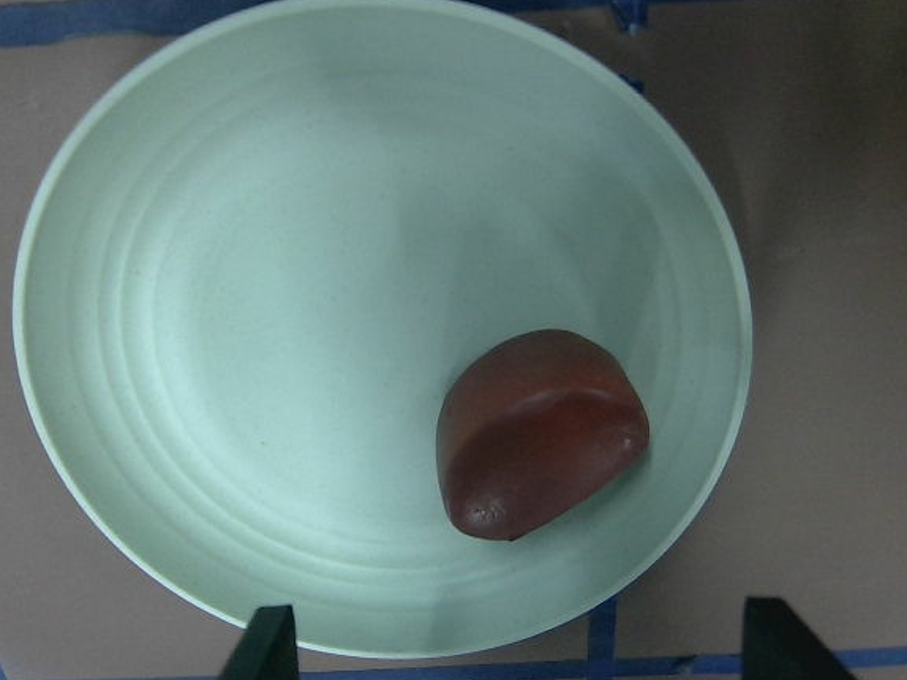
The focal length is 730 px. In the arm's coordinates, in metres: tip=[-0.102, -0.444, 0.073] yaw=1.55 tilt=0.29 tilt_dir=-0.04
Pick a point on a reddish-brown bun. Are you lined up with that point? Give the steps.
Reddish-brown bun: pixel (542, 435)
Going straight down, the gripper lands at: (504, 504)
Error right in the image ≈ 0.011 m
Error up in the image ≈ 0.021 m
Image right, in the arm's axes = (cos(yaw), sin(yaw)) = (cos(1.55), sin(1.55)) = (0.021, 1.000)
Image up, in the arm's axes = (-sin(yaw), cos(yaw)) = (-1.000, 0.021)
Move = error right × image right + error up × image up = 0.011 × (0.021, 1.000) + 0.021 × (-1.000, 0.021) = (-0.021, 0.011) m
Target = tip + move = (-0.102, -0.444) + (-0.021, 0.011) = (-0.123, -0.433) m
Distance to move = √((-0.021)² + 0.011²) = 0.024 m
Lined up (within 0.02 m)? 0.024 ≥ 0.02, so no
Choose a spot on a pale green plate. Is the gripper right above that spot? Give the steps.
Pale green plate: pixel (187, 296)
Going straight down, the gripper lands at: (504, 504)
Error right in the image ≈ -0.091 m
Error up in the image ≈ 0.050 m
Image right, in the arm's axes = (cos(yaw), sin(yaw)) = (cos(1.55), sin(1.55)) = (0.021, 1.000)
Image up, in the arm's axes = (-sin(yaw), cos(yaw)) = (-1.000, 0.021)
Move = error right × image right + error up × image up = -0.091 × (0.021, 1.000) + 0.050 × (-1.000, 0.021) = (-0.052, -0.090) m
Target = tip + move = (-0.102, -0.444) + (-0.052, -0.090) = (-0.154, -0.534) m
Distance to move = √((-0.052)² + (-0.090)²) = 0.104 m
Lined up (within 0.02 m)? 0.104 ≥ 0.02, so no
